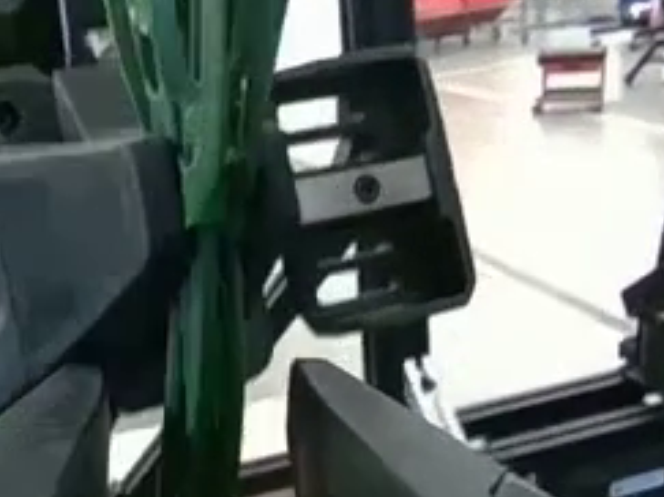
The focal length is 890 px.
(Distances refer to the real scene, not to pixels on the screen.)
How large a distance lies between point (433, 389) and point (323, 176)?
45.8cm

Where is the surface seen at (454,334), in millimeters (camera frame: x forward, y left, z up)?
(2951, -365, -272)

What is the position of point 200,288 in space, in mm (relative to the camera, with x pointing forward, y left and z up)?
(96, 14, -4)

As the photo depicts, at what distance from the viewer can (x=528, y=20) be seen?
18.504ft

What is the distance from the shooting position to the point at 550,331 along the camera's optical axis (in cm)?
291.1

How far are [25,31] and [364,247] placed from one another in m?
0.08

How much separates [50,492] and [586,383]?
0.76m

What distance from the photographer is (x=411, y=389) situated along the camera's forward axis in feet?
2.03

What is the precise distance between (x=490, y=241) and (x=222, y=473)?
12.084 feet

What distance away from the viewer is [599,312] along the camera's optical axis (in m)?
3.04

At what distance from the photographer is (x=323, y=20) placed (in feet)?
1.83

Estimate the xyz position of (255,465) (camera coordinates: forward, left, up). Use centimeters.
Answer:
(66.9, 5.9, -16.3)

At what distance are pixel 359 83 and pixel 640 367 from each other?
2.109 ft

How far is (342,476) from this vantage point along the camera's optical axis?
8.8 centimetres

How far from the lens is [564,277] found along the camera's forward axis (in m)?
3.31

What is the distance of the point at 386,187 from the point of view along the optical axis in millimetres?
184

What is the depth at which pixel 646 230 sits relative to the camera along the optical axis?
3.70 meters
